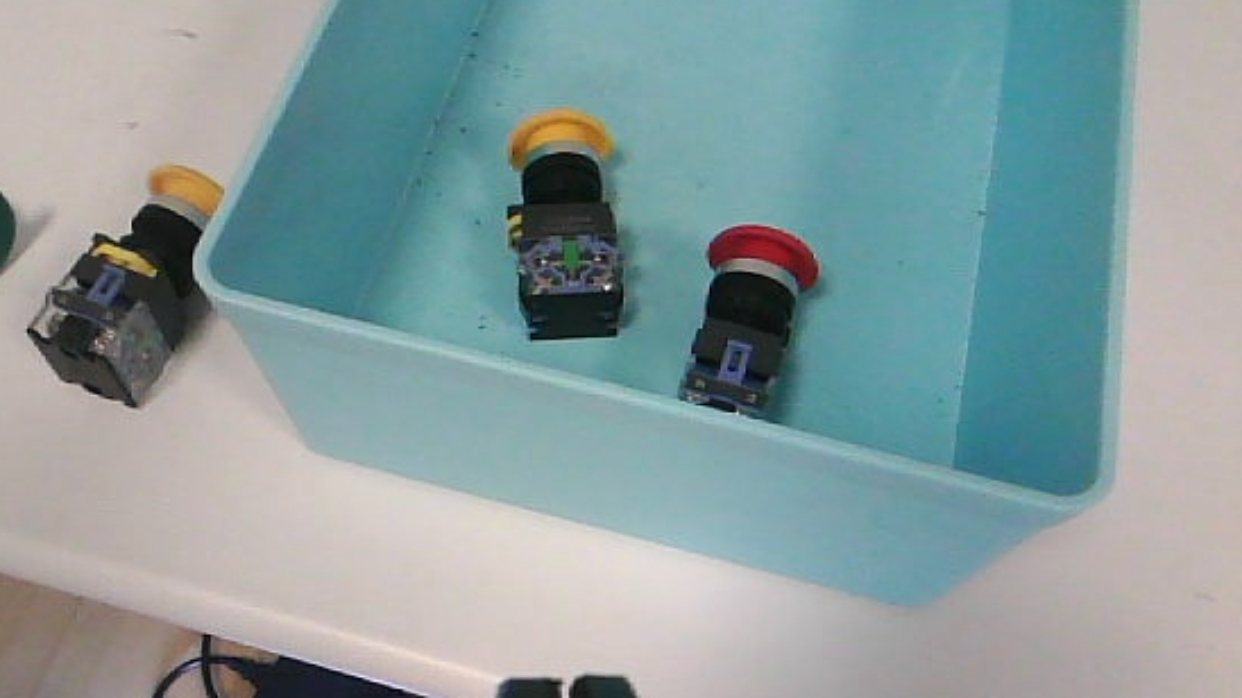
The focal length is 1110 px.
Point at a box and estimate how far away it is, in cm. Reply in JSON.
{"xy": [928, 118], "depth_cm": 45.0}
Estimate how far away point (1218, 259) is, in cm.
43.3
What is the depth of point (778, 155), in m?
0.440
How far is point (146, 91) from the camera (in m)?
0.452
